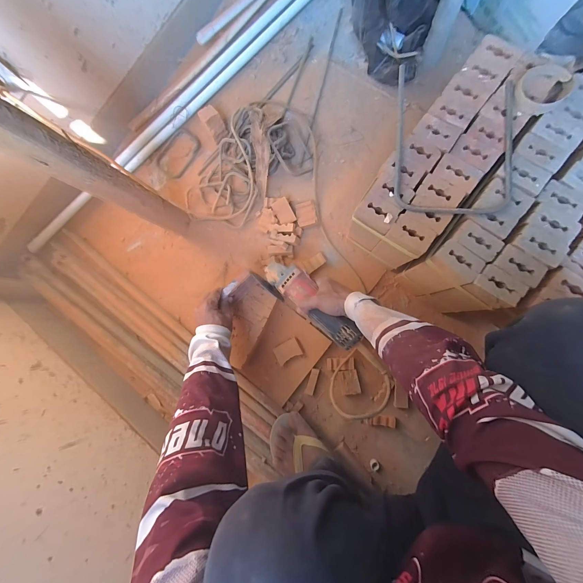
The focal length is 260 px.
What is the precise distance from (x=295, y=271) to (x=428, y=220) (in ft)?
0.835

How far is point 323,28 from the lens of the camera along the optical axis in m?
0.707

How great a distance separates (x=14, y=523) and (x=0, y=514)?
0.82 inches

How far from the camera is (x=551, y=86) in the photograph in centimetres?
38.9

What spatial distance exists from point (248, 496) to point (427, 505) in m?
0.294

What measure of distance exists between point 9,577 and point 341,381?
55.1cm

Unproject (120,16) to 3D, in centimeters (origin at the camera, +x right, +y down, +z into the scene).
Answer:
(-37.5, -60.1, 57.6)

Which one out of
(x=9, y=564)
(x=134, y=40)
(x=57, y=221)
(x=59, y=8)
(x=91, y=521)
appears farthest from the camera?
(x=57, y=221)

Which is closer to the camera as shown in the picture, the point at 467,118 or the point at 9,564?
the point at 9,564

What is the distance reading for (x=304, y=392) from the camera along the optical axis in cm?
62.8

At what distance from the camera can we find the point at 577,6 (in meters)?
0.584

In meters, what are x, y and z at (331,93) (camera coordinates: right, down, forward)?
(0.102, -0.504, 0.672)

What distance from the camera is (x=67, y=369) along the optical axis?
597 millimetres

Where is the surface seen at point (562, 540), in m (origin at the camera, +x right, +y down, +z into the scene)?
(0.178, 0.163, 0.172)

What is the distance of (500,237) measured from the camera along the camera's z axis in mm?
389

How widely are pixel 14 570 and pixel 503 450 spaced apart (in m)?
0.554

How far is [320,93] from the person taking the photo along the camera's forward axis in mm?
678

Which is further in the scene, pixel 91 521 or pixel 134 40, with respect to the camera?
pixel 134 40

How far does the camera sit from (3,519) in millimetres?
337

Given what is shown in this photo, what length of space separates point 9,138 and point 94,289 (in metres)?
0.423

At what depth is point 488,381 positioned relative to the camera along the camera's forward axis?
11.24 inches

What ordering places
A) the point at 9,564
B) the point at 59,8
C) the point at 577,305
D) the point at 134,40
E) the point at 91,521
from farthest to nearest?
the point at 134,40, the point at 59,8, the point at 91,521, the point at 9,564, the point at 577,305

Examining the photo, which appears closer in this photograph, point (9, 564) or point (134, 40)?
point (9, 564)
